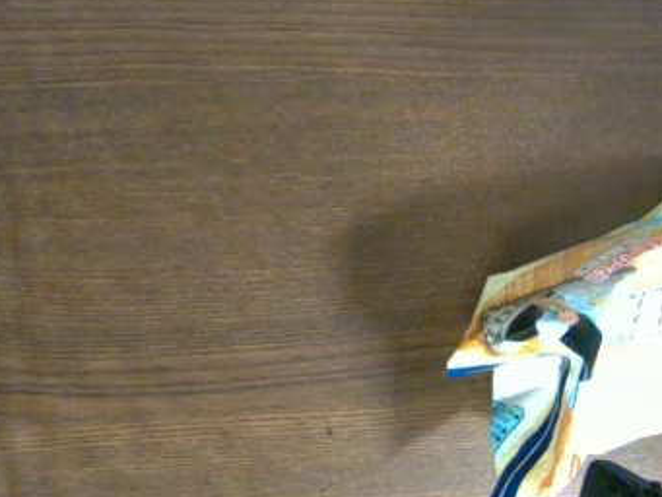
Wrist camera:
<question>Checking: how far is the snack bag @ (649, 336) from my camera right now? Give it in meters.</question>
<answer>0.311 m</answer>
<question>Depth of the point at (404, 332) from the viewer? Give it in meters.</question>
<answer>0.336 m</answer>
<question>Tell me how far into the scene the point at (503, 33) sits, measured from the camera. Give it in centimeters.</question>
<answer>37.4 cm</answer>
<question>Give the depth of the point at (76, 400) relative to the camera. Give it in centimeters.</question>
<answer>30.0 cm</answer>
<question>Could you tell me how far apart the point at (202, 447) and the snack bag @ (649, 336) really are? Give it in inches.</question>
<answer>8.7 in</answer>
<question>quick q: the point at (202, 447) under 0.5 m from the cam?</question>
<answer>yep</answer>
